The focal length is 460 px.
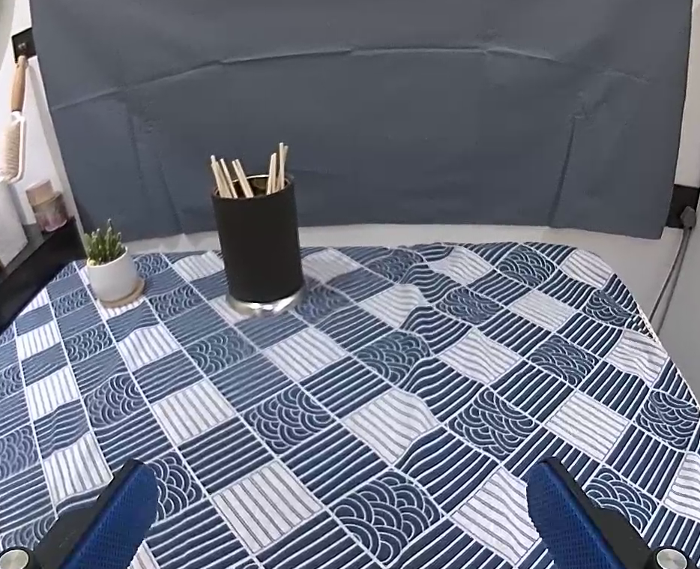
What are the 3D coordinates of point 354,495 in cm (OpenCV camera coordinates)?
(0.5, 17.9, 36.6)

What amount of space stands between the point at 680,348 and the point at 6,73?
4.819 feet

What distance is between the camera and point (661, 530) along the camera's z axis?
29.8 centimetres

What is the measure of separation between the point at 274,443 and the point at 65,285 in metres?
0.555

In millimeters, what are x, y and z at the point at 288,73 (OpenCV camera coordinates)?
(-94, -339, 679)

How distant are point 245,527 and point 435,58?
2.202 ft

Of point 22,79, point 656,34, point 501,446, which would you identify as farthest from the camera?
point 22,79

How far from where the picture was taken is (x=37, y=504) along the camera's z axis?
1.128ft

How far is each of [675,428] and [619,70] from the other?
0.564 metres

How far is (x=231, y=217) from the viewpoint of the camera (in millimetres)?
549

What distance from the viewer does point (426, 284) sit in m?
0.652

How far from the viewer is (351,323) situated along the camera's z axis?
58.2 centimetres

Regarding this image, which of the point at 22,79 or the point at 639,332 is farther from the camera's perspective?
the point at 22,79

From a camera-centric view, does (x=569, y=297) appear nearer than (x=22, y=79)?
Yes

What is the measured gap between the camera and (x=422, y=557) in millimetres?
312

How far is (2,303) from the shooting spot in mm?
630

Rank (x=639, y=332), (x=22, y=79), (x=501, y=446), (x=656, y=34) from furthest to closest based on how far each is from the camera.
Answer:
(x=22, y=79) > (x=656, y=34) > (x=639, y=332) > (x=501, y=446)

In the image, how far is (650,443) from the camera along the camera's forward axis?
38.2cm

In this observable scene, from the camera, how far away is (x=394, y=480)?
1.241 feet

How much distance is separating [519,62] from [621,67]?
186mm

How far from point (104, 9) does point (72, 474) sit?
28.91 inches

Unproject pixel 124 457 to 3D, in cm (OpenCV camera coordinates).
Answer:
(-22.8, 17.0, 40.3)

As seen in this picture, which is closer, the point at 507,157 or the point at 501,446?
the point at 501,446
